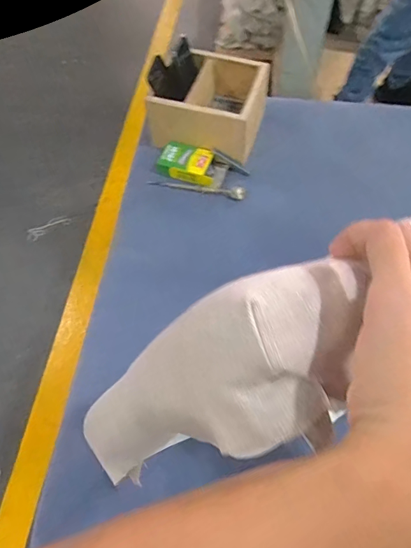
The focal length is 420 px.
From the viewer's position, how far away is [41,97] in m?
2.081

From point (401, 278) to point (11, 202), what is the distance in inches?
78.85

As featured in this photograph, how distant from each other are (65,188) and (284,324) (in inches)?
76.79

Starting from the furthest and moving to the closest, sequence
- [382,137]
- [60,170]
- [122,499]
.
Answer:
[60,170] → [382,137] → [122,499]

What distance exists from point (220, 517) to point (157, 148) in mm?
862

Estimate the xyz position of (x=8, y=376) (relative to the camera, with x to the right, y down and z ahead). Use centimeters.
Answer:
(-71.8, 37.3, 153.7)

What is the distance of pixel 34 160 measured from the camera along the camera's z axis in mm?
1978

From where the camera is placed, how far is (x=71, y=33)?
2382mm

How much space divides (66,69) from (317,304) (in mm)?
2439

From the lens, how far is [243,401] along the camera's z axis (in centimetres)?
22.4

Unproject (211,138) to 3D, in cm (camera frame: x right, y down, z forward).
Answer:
(1.2, -28.8, 90.2)

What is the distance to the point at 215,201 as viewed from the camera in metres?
0.905

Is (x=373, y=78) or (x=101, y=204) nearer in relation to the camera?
(x=373, y=78)

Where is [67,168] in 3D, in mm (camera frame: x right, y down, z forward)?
(-664, -506, 2034)

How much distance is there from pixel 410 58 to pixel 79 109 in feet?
5.022

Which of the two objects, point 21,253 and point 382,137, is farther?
point 21,253

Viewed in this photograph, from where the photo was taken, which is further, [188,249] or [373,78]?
[373,78]

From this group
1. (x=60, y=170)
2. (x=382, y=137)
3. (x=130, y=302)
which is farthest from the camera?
(x=60, y=170)

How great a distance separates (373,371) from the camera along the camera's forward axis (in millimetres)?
184

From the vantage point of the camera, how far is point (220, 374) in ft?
0.750

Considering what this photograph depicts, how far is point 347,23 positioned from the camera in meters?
1.988

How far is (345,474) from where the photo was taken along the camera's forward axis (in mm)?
174

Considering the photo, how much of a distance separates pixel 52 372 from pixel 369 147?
49.48 inches
